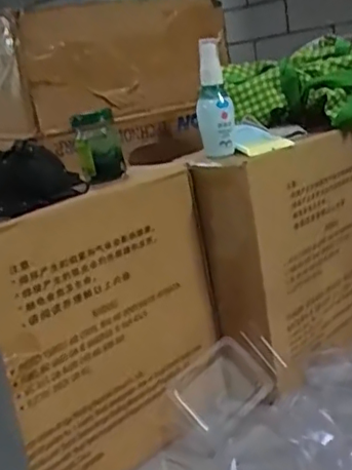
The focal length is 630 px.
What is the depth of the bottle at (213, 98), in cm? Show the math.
Endpoints: (215, 39), (215, 158)
Actual size ≈ 12.6 cm
Size in pixels = 158 - 39 = 119 px
Depth = focal length × actual size / size in pixels = 630 × 12.6 / 119 = 66.7 cm
